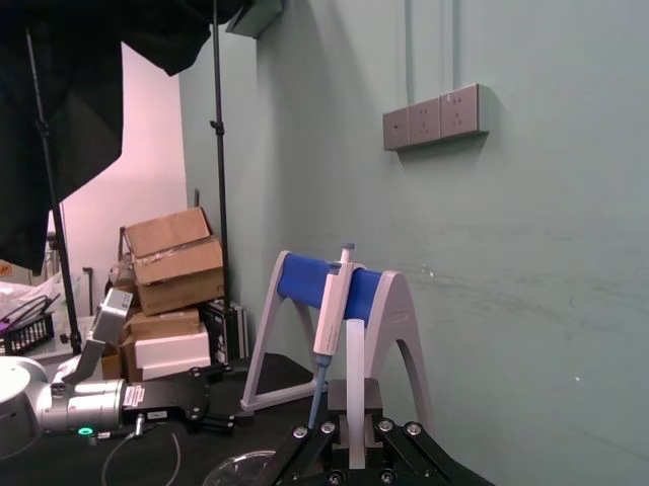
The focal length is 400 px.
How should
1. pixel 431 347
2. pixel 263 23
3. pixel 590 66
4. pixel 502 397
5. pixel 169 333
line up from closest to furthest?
pixel 590 66
pixel 502 397
pixel 431 347
pixel 263 23
pixel 169 333

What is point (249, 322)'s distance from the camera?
181.0 centimetres

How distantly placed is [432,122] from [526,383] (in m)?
0.54

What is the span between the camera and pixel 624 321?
23.25 inches

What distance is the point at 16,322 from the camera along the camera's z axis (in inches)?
45.52

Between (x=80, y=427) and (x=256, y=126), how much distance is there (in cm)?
134.6

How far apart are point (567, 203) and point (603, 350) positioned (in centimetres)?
23.9

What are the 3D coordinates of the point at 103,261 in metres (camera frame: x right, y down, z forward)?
(-1.355, 0.074, 2.394)

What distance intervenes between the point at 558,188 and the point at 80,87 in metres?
1.30

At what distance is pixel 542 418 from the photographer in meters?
0.71

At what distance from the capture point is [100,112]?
1.21 meters

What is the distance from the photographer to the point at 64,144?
1.17 meters

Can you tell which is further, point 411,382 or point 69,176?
point 69,176

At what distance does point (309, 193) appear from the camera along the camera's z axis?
4.240 ft

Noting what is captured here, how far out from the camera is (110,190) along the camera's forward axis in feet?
7.76

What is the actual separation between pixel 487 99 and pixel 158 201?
7.304ft

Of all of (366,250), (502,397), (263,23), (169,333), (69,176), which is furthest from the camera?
(169,333)

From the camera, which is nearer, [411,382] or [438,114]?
[411,382]

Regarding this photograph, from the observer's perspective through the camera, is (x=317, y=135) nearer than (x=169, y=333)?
Yes

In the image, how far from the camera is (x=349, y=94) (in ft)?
3.56

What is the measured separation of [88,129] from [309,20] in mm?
746

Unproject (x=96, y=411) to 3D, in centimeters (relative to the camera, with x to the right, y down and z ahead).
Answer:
(-25.5, 17.9, 43.6)

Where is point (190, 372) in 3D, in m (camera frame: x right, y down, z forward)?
(-0.180, 0.160, 0.517)
